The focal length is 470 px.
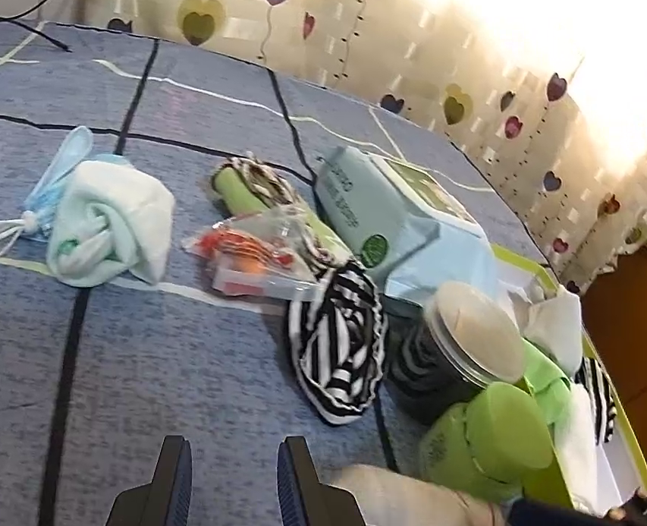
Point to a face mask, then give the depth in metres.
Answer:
[59,181], 0.217 metres

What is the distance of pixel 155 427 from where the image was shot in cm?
17.9

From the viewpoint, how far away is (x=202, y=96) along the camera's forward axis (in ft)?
1.521

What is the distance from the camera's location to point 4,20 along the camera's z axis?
1.493 feet

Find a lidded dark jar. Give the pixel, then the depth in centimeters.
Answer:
[453, 348], 23.2 centimeters

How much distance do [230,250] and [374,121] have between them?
1.586 feet

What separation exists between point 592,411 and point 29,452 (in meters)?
0.378

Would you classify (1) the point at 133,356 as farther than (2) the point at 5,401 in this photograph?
Yes

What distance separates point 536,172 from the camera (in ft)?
3.271

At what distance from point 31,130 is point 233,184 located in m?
0.165

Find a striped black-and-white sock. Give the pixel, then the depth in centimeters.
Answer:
(340, 340), 23.9 centimeters

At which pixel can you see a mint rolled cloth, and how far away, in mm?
(112,234), 206 mm

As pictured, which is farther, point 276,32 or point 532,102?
point 532,102

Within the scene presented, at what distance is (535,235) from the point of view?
1.085 metres

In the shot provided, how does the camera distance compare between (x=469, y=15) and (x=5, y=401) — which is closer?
(x=5, y=401)

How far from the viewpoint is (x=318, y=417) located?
225mm

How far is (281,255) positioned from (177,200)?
100 mm

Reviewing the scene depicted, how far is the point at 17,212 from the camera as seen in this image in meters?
0.230

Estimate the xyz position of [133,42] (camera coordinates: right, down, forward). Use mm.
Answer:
(-226, -292, 517)

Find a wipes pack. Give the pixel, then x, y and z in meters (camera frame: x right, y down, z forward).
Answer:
(393, 218), at (0.047, -0.030, 0.312)

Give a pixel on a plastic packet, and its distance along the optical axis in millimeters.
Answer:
[256,264], 238 millimeters

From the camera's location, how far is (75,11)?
0.520 m

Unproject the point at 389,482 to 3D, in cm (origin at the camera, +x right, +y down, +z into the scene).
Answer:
(2.9, 8.4, 16.9)
